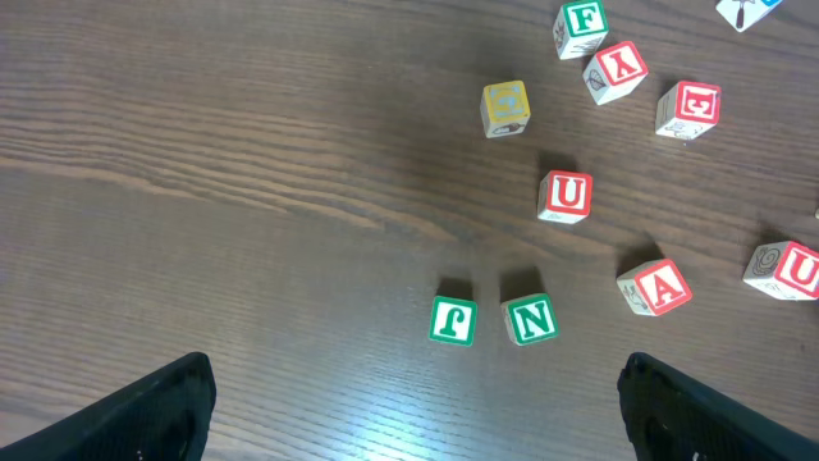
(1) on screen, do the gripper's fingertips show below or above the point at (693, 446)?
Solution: above
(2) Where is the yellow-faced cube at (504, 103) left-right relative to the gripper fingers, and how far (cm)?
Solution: right: 6.9
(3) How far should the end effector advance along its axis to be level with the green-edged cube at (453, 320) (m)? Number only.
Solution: 0.160
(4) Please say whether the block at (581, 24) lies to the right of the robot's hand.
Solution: yes
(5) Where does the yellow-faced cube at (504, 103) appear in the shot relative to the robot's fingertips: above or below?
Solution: above
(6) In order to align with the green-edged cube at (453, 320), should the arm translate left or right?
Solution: right
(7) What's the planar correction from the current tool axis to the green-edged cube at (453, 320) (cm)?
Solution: right: 2.9; down: 10.9
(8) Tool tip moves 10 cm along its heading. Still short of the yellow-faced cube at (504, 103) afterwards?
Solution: yes
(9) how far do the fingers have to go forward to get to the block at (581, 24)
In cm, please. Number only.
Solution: 28.6
